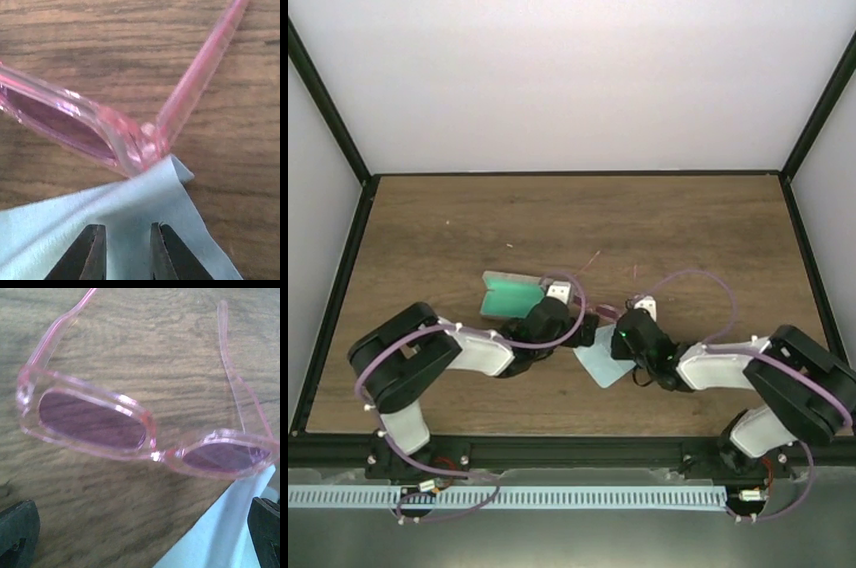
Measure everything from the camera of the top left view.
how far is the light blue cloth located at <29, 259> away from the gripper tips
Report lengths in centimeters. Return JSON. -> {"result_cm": 3.7}
